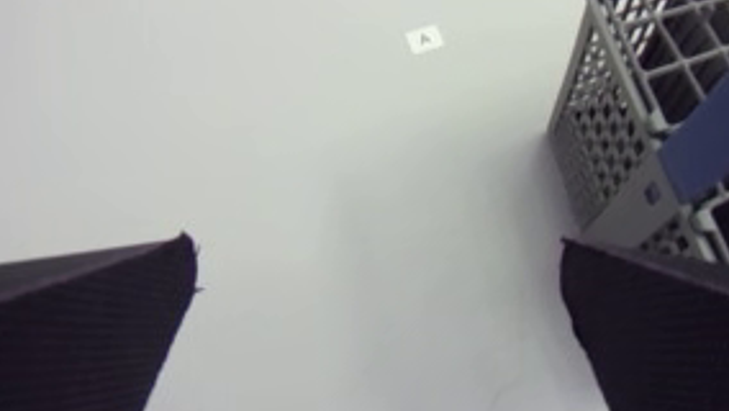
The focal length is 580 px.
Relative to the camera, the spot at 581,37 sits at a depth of 0.200 meters.
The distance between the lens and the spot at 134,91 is 0.324 meters.
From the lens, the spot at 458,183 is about 0.283 meters away.
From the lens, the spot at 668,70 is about 0.164 meters away.
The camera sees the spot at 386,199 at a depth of 0.285 meters.
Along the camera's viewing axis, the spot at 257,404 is 0.262 meters out.
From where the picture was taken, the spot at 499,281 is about 0.266 meters away.
